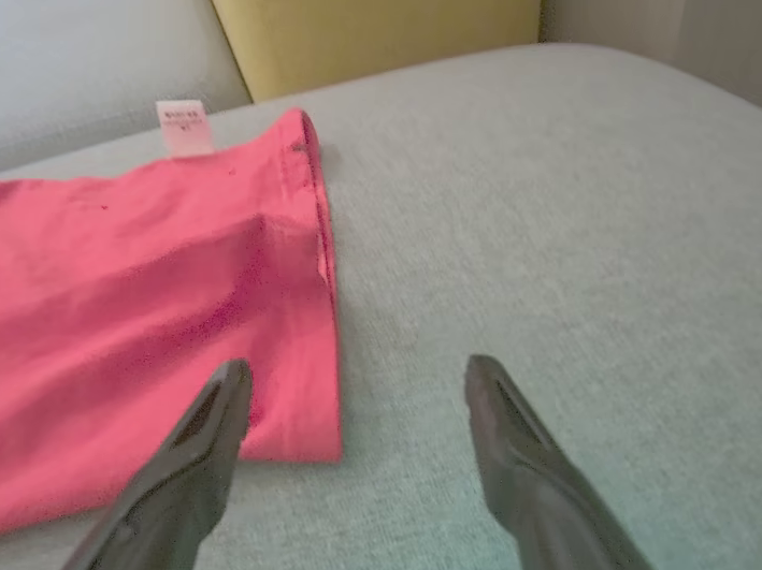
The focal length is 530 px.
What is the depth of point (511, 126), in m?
0.301
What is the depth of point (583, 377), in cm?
17.7
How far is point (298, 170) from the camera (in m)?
0.272
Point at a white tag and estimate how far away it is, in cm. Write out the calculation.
Position in the image: (184, 121)
Endpoints: (180, 100), (190, 155)
Span in pixels = sqrt((190 - 180)**2 + (155 - 100)**2) = 56 px
Real span ~ 2.9 cm
Depth = focal length * real span / span in pixels = 530 * 2.9 / 56 = 27.4 cm
